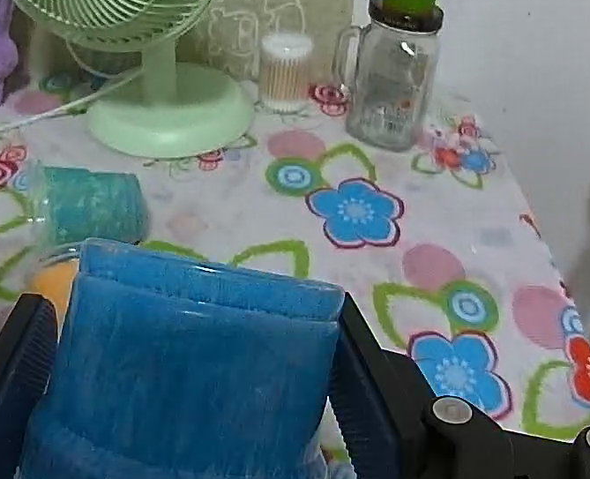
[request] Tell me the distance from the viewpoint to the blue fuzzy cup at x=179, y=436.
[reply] 8.0 cm
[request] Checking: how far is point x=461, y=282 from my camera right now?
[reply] 41.7 cm
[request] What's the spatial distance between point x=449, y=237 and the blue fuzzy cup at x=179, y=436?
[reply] 40.3 cm
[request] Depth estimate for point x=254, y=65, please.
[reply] 62.4 cm
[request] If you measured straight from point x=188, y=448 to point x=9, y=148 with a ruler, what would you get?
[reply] 49.5 cm
